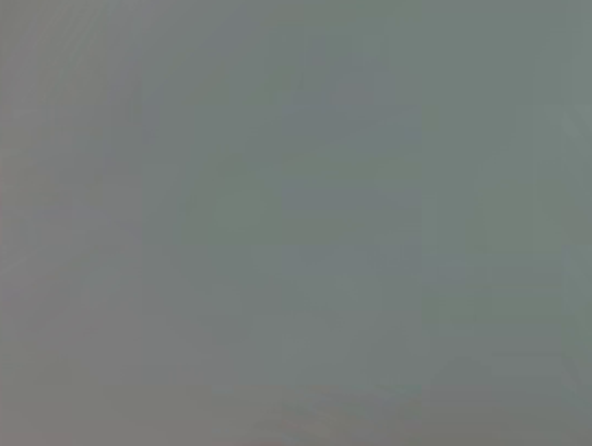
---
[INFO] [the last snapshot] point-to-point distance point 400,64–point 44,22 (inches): 3.4
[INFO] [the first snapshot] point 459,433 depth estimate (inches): 9.5
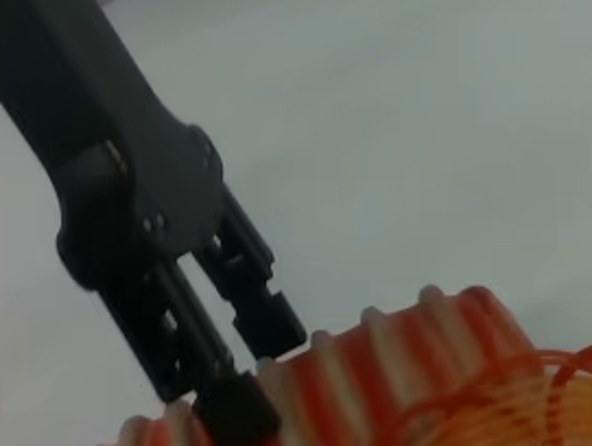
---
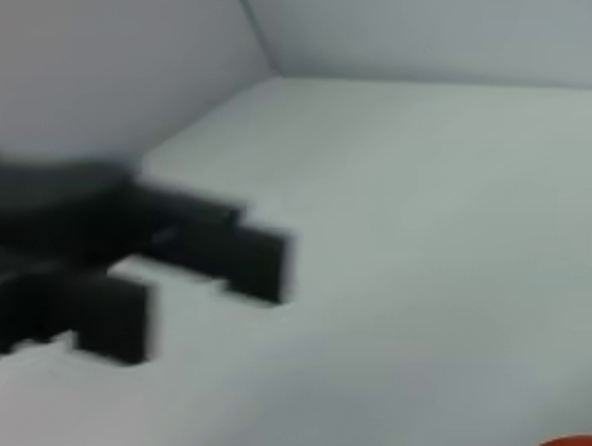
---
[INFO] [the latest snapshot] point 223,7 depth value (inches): 39.9
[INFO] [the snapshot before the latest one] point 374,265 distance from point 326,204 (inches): 2.5
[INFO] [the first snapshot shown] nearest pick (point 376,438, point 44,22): point 376,438
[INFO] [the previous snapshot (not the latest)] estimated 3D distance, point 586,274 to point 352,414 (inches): 4.7
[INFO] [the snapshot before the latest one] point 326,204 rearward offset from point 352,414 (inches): 7.4
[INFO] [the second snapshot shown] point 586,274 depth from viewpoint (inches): 18.0
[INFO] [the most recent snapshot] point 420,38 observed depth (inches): 32.5
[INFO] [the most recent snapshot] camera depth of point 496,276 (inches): 22.3
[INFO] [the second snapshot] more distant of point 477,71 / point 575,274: point 477,71
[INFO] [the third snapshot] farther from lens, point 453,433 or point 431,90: point 431,90
